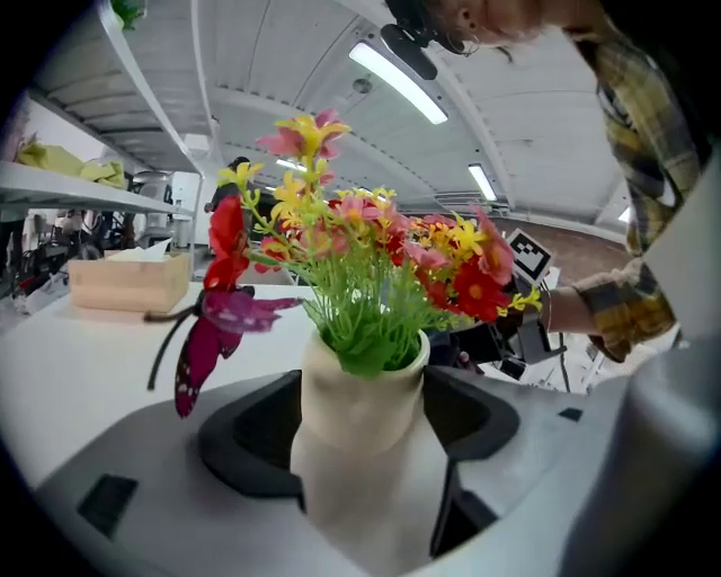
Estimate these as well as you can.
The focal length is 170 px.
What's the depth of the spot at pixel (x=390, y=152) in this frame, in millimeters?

I'd say 2809 millimeters.

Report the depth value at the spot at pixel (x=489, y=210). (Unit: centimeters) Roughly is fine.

It's roughly 334 centimeters from the lens.

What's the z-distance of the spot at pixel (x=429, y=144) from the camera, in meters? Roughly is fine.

2.27 meters.

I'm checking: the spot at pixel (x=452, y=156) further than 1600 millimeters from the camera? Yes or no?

yes

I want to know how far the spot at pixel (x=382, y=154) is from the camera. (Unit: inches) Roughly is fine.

About 113 inches from the camera.

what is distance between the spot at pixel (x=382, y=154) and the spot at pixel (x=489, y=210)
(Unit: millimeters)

Somewhere around 2795 millimeters.

